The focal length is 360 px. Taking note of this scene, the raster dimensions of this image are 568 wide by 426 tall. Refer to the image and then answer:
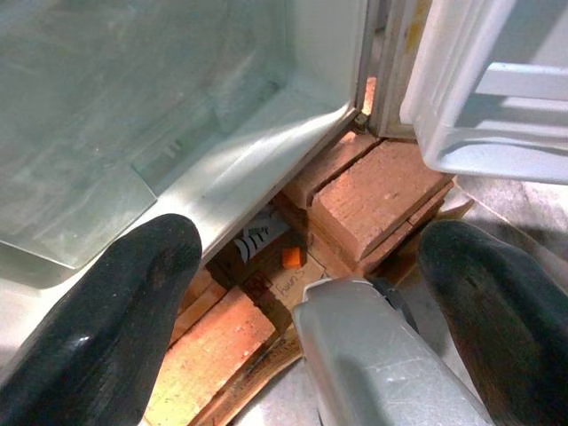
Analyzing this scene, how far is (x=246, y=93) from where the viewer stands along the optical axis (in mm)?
441

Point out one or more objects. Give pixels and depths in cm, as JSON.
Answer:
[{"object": "red bricks", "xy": [377, 190], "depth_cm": 47.6}]

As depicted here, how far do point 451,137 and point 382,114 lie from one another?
10.1cm

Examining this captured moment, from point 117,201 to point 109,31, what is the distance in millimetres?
175

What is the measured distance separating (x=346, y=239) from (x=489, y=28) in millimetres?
283

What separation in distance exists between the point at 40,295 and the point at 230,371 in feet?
0.87

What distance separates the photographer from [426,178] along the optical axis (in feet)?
1.57

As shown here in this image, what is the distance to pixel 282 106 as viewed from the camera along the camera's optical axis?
47.2 cm

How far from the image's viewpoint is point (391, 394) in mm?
172

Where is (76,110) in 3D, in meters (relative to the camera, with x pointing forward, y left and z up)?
(0.290, 0.167, 0.085)

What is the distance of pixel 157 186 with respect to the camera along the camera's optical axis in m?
0.42

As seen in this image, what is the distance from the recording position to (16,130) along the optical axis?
10.38 inches

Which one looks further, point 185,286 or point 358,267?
point 358,267

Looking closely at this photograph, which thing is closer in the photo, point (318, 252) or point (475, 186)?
point (318, 252)

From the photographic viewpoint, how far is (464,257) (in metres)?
0.08

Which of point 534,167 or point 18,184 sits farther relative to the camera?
point 534,167

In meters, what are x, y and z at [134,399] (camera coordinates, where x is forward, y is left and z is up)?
(0.069, 0.029, -0.035)

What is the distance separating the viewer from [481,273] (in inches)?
2.93
